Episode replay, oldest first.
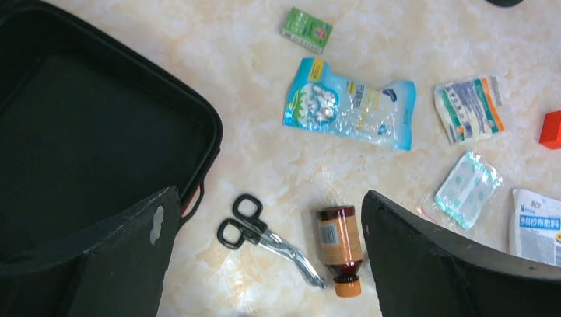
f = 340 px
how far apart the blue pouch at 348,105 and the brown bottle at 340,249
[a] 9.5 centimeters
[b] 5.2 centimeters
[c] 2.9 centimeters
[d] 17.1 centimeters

d

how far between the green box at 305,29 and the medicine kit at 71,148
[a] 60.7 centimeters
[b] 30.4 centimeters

b

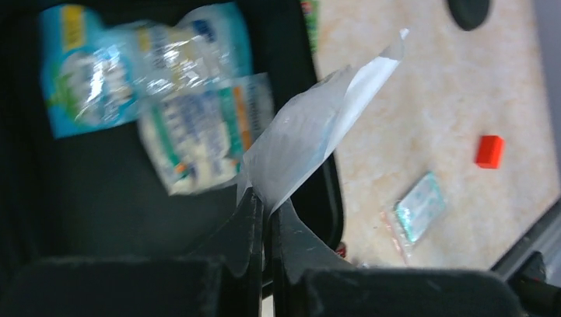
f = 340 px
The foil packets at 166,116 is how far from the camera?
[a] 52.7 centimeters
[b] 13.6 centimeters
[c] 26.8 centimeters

c

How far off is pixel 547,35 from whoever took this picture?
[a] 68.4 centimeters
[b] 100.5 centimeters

a

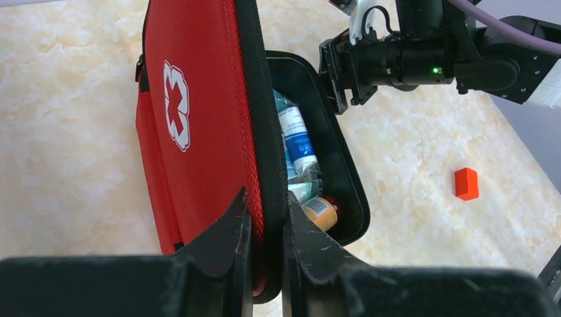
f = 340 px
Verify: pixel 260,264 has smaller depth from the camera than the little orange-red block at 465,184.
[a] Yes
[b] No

a

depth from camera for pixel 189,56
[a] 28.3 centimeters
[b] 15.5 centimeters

b

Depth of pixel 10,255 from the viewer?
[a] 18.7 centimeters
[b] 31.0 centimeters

b

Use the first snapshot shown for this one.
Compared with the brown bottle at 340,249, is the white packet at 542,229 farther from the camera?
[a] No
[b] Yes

b

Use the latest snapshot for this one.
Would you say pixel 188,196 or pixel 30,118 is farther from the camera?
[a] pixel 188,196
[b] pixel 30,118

b

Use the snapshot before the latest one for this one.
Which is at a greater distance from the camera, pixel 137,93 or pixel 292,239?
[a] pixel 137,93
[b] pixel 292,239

a

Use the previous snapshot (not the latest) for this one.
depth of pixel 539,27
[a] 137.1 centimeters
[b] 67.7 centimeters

b

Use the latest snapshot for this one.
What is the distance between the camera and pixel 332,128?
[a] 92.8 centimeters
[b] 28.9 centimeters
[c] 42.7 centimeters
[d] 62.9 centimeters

c

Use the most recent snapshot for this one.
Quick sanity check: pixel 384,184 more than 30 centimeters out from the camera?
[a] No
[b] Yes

b

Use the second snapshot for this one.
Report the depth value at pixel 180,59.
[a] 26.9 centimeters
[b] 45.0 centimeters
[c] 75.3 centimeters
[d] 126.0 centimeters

a

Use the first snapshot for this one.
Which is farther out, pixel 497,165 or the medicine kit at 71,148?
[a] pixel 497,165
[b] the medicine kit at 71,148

a

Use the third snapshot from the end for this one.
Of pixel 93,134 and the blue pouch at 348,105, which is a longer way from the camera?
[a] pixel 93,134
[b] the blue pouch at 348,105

b

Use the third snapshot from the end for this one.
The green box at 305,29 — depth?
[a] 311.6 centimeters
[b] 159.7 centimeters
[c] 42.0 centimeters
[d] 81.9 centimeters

c

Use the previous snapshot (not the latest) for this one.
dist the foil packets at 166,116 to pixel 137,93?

2.8 centimeters.

